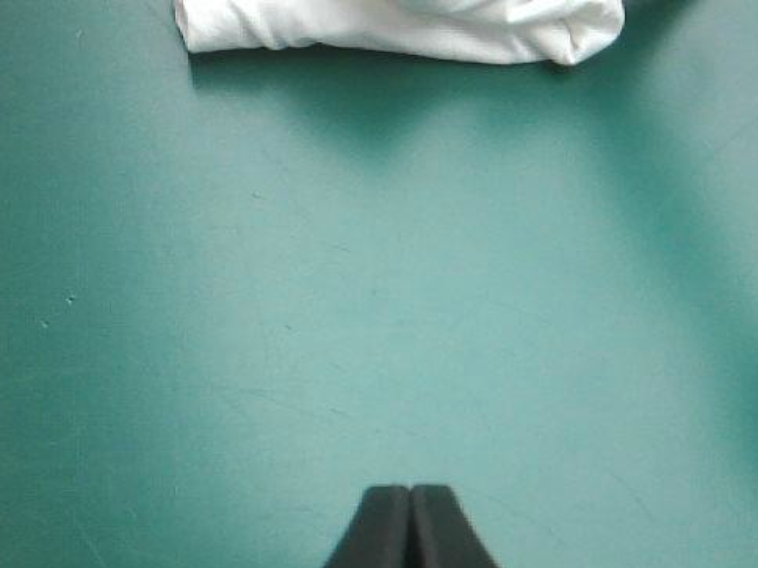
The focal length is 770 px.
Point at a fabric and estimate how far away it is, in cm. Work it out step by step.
Pixel: (505, 32)
Edge pixels: (182, 32), (619, 32)
Size in pixels = 619 − 182 = 437 px
Physical size ≈ 21.0 cm
Depth = focal length × physical size ÷ size in pixels = 770 × 21.0 ÷ 437 = 37.0 cm
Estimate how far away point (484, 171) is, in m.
0.37
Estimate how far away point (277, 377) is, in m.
0.33
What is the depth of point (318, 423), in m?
0.32
